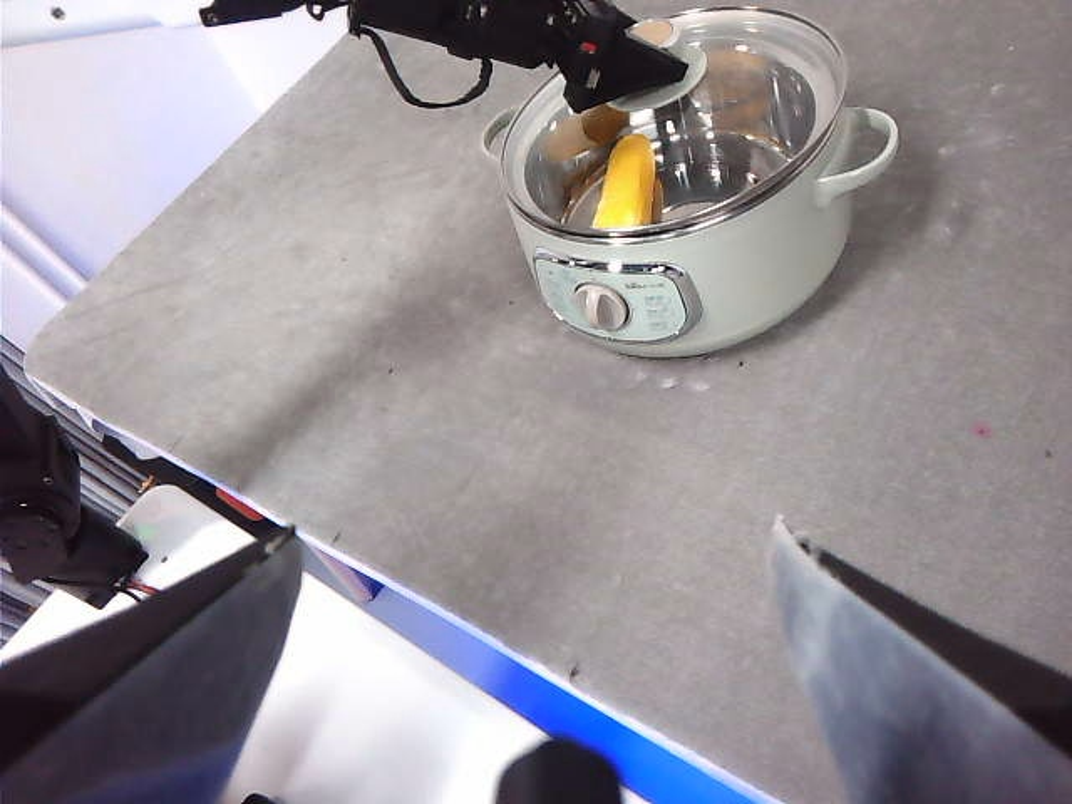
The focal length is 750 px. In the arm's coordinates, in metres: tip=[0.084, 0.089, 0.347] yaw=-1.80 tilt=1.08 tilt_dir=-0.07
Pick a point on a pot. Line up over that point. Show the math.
Pot: pixel (746, 233)
Spot straight below the gripper: below the picture
Offset right in the picture: about 0.065 m
Offset up in the picture: about 0.317 m
Picture right, in the arm's axes = (cos(yaw), sin(yaw)) = (cos(-1.80), sin(-1.80)) = (-0.227, -0.974)
Picture up, in the arm's axes = (-sin(yaw), cos(yaw)) = (0.974, -0.227)
Move = offset right * picture right + offset up * picture up = 0.065 * (-0.227, -0.974) + 0.317 * (0.974, -0.227) = (0.294, -0.135) m
Target = tip + move = (0.084, 0.089) + (0.294, -0.135) = (0.378, -0.046) m
Distance to move = sqrt(0.294^2 + (-0.135)^2) = 0.324 m
Lined up to begin with (within 0.02 m)? 0.324 >= 0.02, so no
